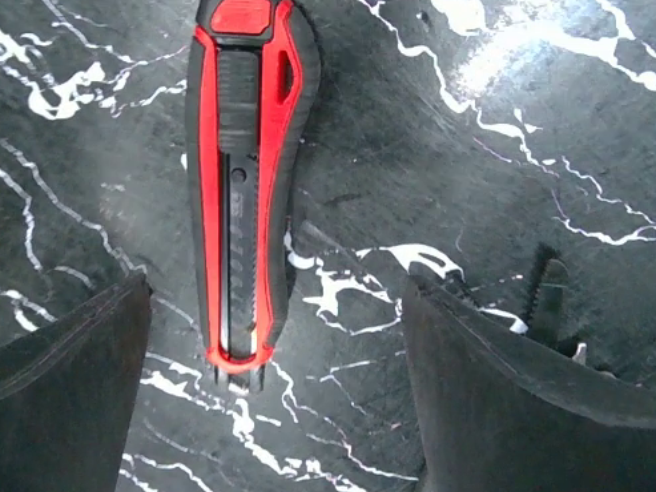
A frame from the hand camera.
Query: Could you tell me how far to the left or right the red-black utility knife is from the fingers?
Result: left: 8 mm
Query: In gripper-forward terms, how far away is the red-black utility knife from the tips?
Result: 50 mm
